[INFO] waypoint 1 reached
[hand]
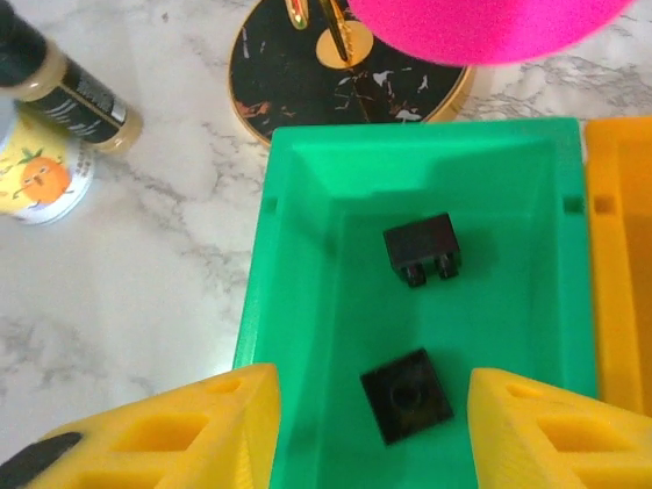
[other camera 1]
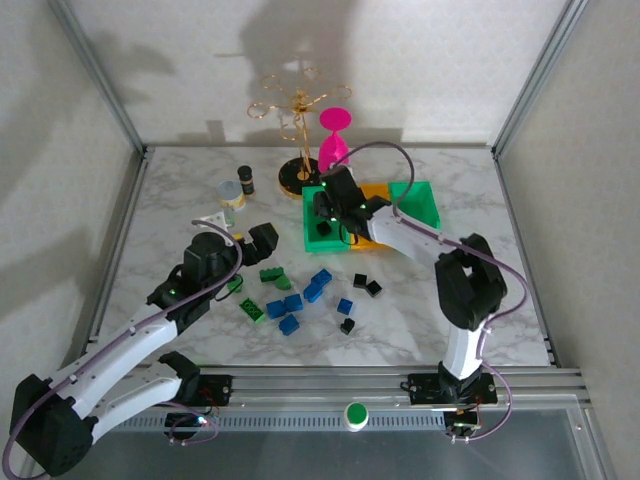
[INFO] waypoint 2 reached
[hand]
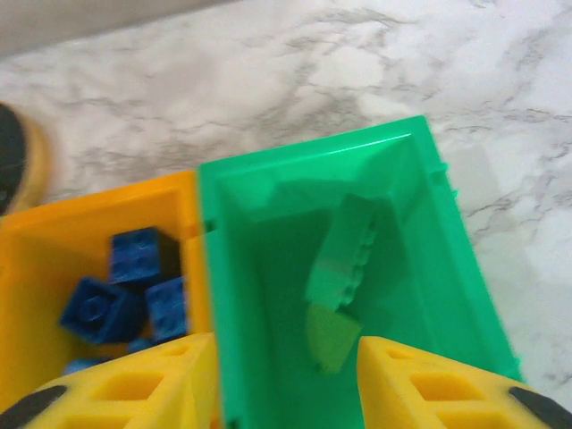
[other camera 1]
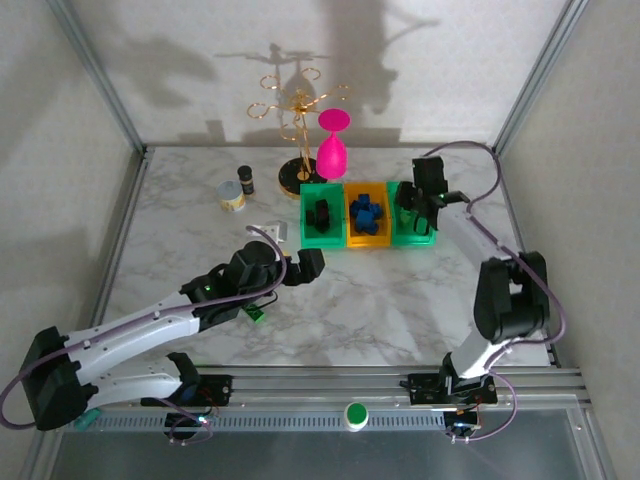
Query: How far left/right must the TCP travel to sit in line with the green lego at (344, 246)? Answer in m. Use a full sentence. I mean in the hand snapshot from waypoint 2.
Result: I need to move sideways to line up with the green lego at (344, 246), and the move is 0.030 m right.
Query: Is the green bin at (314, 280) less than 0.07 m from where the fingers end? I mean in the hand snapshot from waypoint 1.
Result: No.
